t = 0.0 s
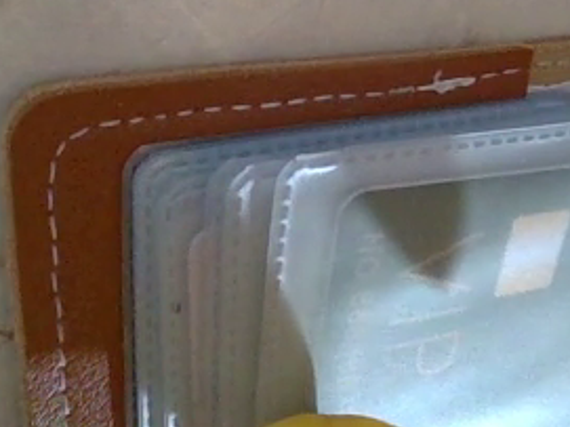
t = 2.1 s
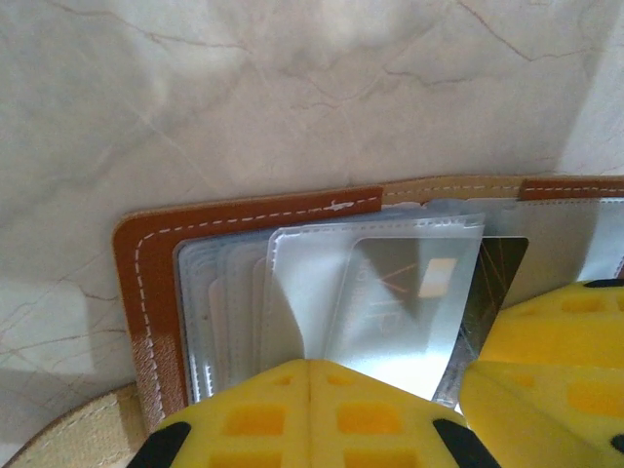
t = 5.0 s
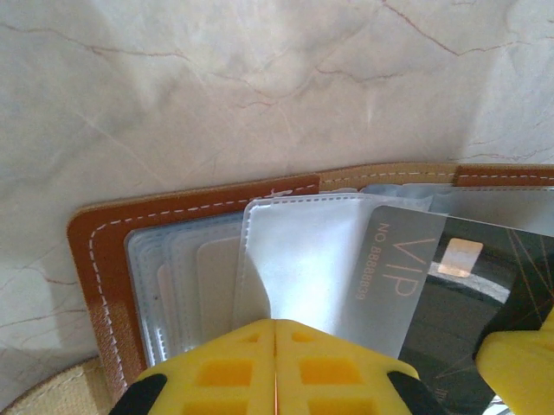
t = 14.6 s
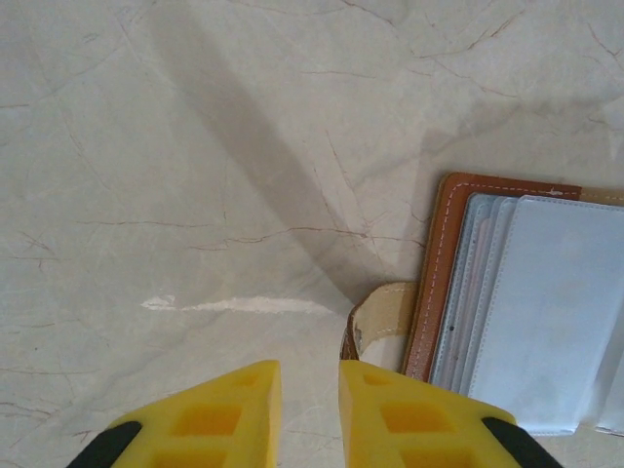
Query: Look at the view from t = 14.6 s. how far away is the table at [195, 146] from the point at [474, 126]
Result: Roughly 0.093 m in a straight line.
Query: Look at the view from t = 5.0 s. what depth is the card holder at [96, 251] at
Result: Around 0.069 m.
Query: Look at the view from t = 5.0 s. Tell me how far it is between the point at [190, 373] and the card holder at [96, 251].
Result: Just about 0.031 m.
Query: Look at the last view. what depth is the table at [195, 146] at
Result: 0.115 m from the camera.
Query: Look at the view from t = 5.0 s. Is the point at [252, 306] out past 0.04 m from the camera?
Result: Yep
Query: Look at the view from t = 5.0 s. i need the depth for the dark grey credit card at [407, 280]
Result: Roughly 0.094 m from the viewpoint.
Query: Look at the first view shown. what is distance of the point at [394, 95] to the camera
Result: Roughly 0.085 m from the viewpoint.
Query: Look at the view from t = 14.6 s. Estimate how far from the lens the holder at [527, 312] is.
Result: Maybe 0.140 m.
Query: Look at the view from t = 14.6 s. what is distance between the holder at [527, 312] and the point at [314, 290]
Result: roughly 0.079 m
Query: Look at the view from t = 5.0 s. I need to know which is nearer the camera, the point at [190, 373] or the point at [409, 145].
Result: The point at [190, 373] is nearer the lens.
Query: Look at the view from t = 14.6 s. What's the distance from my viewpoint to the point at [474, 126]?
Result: Depth: 0.131 m.
